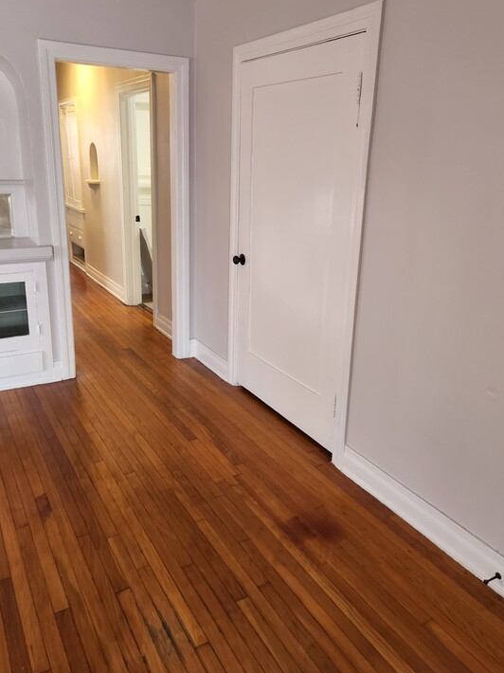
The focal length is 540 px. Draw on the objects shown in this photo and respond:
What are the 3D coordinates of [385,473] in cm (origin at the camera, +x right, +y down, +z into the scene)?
(61, 63, 248)

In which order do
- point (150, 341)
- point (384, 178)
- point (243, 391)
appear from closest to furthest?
point (384, 178) < point (243, 391) < point (150, 341)

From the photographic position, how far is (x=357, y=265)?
7.95 feet

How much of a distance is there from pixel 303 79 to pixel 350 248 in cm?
90

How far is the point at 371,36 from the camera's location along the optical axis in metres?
2.17

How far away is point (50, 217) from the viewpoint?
3363 millimetres

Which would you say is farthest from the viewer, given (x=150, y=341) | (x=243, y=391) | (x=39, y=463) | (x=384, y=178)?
(x=150, y=341)

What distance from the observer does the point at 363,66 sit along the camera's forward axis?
7.35 feet

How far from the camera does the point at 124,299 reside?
557 centimetres

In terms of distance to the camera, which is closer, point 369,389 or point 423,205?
point 423,205

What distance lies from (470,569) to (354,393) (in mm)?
874

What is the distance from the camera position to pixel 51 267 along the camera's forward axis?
11.3 ft

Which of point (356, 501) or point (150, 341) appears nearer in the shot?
point (356, 501)

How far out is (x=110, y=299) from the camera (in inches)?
226

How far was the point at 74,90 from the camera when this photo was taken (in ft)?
20.6

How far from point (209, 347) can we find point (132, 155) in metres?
2.24

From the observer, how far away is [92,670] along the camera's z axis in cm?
168

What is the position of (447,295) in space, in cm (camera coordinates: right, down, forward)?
(74, -16, 203)

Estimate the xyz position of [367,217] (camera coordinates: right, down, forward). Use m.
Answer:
(0.50, -0.52, 2.34)

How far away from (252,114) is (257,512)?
2.15 meters

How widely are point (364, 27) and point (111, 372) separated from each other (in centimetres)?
269

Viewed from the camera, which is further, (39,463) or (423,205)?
(39,463)

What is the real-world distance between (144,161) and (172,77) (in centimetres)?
188
